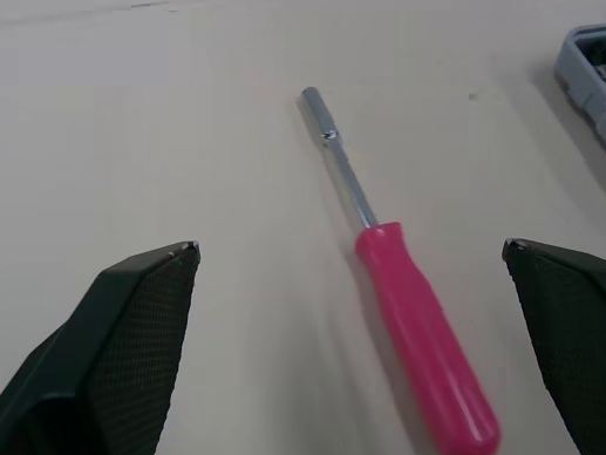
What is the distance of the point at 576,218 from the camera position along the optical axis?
0.195 m

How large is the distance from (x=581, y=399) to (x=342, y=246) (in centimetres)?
12.1

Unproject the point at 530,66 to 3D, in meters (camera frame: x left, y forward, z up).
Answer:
(-0.121, 0.244, 0.086)

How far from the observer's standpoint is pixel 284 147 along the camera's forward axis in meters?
0.217

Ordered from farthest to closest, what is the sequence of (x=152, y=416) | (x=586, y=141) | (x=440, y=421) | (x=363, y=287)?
(x=586, y=141), (x=363, y=287), (x=440, y=421), (x=152, y=416)

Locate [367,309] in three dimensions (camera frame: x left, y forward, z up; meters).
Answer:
(-0.024, 0.175, -0.030)

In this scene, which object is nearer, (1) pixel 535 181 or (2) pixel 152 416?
(2) pixel 152 416

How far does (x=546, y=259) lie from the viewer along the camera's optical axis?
86mm

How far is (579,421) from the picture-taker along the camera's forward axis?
0.075 metres

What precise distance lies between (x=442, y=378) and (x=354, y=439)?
34mm

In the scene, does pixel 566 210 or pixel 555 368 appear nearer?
pixel 555 368

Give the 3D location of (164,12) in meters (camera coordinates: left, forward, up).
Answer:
(0.081, 0.271, 0.125)

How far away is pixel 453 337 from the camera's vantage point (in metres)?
0.155

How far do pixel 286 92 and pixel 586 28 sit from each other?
157 mm

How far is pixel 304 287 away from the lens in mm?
180

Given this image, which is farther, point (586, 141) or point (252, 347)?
point (586, 141)

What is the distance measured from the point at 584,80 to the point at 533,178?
0.064 m

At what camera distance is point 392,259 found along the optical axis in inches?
6.92

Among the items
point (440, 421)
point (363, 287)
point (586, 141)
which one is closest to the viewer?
point (440, 421)

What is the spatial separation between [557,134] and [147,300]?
0.699ft

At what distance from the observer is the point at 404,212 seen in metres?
0.197

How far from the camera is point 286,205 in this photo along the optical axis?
0.658ft

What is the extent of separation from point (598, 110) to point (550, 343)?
18.1 cm
